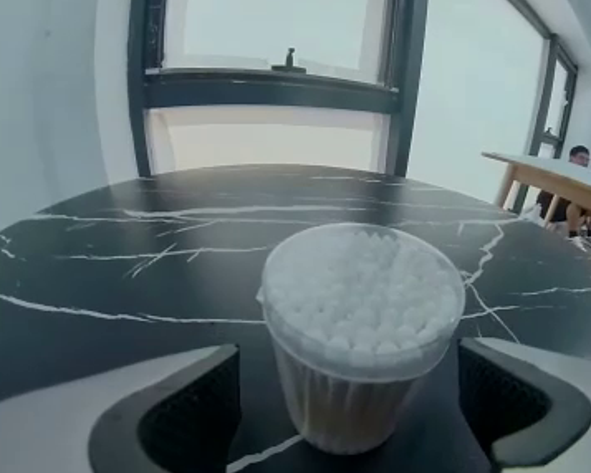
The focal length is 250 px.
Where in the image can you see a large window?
(280, 19)

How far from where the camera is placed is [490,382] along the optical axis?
7.2 centimetres

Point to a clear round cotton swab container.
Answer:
(358, 329)

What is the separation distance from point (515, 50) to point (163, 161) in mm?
2031

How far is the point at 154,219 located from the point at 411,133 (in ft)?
3.13

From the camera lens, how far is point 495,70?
0.98 meters

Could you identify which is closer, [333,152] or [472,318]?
[472,318]

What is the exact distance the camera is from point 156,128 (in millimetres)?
672

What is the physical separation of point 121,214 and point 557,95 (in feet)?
10.14

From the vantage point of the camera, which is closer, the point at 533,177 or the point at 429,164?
the point at 533,177

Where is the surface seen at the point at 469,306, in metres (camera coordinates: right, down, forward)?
(0.118, 0.051, 0.144)

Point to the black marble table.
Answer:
(98, 258)

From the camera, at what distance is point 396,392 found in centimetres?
7.4

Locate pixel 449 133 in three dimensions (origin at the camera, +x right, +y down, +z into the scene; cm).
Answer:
(76.0, -53.0, 104.6)

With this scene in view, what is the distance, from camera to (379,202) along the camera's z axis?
1.056ft

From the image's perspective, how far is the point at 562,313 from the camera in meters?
0.12

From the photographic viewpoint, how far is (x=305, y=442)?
0.286 ft

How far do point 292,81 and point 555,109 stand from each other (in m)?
2.65

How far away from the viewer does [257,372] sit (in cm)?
11.9

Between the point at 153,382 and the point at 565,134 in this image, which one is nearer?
the point at 153,382
